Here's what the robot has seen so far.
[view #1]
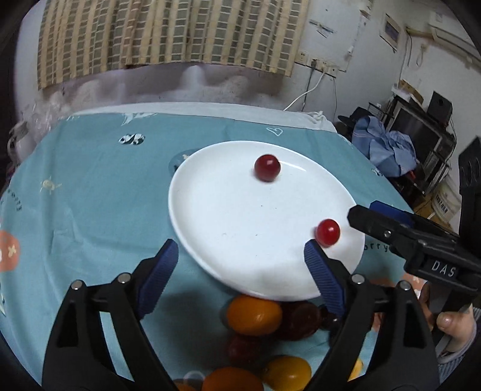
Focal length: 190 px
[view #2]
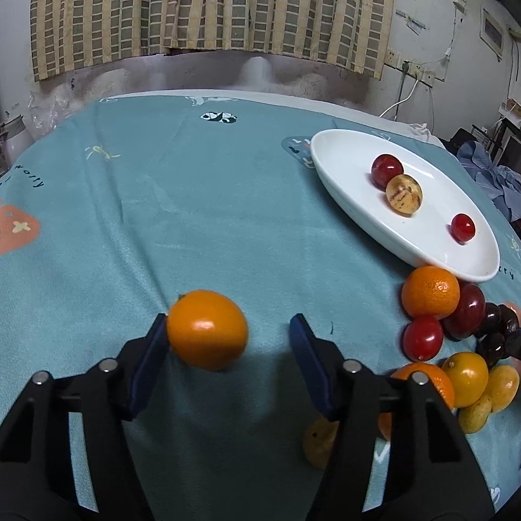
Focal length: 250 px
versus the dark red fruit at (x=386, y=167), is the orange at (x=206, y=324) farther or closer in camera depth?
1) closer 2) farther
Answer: 1) closer
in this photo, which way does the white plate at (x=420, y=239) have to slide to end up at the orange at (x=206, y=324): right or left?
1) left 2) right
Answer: 1) left
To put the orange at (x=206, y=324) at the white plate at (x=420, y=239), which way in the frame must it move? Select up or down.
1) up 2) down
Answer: 1) up
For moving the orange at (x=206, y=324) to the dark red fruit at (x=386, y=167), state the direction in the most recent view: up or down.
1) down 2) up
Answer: 2) up
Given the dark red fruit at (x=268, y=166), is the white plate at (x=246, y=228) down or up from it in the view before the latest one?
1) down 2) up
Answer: 1) down
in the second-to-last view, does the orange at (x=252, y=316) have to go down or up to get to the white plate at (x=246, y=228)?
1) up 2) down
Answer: 1) up
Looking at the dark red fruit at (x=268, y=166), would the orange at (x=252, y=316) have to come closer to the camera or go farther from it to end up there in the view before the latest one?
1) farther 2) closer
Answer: 1) farther
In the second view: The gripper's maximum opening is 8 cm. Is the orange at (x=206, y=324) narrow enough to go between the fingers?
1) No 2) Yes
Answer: 2) Yes
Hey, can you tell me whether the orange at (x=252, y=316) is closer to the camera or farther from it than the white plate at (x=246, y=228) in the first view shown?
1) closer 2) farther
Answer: 1) closer
